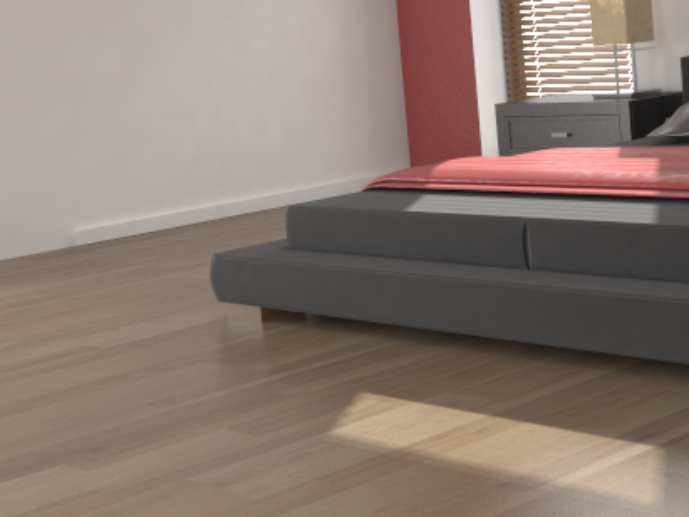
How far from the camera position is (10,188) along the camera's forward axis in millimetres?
5937

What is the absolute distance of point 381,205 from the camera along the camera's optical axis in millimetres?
4031

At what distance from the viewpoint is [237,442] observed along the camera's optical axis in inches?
118

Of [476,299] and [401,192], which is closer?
[476,299]

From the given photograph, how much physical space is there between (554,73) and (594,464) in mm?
4336

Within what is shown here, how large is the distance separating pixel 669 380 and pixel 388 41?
4281mm

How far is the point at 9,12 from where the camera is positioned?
588 centimetres

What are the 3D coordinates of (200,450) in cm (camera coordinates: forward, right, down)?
(298, -28, 38)

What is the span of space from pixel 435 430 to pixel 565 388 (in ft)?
1.20

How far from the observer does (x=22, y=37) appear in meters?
5.92

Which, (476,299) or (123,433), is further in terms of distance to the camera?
(476,299)

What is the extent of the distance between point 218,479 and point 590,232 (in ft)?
3.63

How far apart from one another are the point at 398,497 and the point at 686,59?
350cm

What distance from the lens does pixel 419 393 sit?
3.24 meters

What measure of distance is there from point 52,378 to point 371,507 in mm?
1444

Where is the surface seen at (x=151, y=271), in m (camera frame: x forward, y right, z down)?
(5.30, -0.68, 0.04)

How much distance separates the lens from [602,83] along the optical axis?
6.53 meters

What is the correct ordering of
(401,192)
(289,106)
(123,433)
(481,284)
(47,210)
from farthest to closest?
(289,106)
(47,210)
(401,192)
(481,284)
(123,433)

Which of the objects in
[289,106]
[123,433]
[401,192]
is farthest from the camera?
[289,106]

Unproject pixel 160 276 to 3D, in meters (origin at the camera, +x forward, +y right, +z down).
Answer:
(5.17, -0.63, 0.06)

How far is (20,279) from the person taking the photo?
539cm

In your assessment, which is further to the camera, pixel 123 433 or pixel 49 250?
pixel 49 250

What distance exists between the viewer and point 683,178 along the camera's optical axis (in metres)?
3.64
